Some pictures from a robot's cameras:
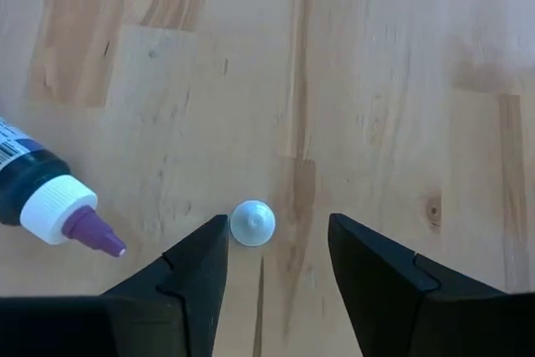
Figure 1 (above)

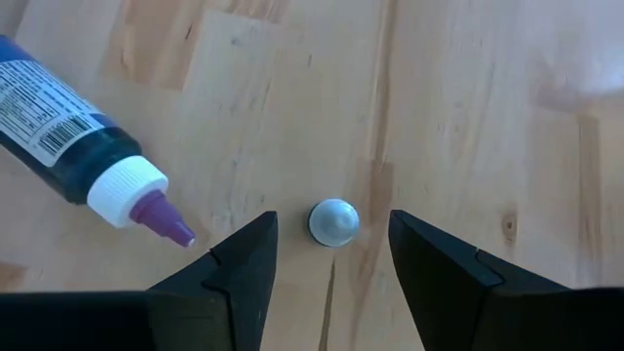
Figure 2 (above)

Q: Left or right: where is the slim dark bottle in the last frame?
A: left
